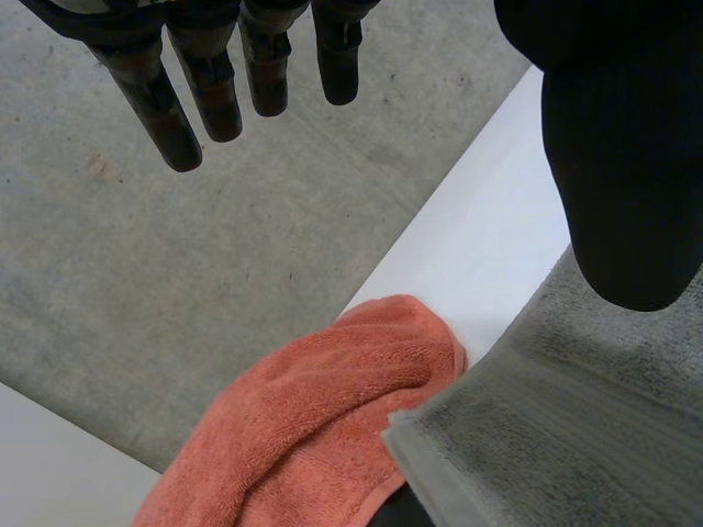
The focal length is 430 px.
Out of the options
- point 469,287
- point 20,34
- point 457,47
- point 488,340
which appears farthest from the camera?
point 457,47

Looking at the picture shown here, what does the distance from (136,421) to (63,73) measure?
503mm

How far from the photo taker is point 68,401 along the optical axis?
621mm

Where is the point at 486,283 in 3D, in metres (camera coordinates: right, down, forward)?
(0.115, 0.014, 0.370)

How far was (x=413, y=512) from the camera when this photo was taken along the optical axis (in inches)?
9.04

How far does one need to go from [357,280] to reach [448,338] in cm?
35.8

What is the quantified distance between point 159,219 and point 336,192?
263mm

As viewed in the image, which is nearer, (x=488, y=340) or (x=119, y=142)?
(x=488, y=340)

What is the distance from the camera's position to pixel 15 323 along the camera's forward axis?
596mm

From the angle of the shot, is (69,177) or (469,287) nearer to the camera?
(469,287)

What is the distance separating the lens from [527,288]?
31.9 cm

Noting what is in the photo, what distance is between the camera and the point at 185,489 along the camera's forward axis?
0.962 feet

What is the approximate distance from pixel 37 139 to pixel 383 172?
1.601 feet

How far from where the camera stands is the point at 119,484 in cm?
59.6

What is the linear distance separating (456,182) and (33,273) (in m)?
0.61

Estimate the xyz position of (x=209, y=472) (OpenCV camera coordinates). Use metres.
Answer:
(-0.095, 0.137, 0.284)

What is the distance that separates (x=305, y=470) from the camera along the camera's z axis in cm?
27.0

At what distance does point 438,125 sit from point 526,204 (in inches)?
13.46

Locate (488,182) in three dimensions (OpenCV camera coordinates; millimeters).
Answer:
(163, -102, 518)

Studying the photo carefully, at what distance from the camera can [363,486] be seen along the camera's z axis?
247 mm

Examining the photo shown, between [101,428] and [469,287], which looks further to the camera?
[101,428]

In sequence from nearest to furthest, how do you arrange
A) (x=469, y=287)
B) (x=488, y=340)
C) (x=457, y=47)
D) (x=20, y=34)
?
(x=488, y=340), (x=469, y=287), (x=20, y=34), (x=457, y=47)

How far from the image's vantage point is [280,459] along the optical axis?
28.2 centimetres
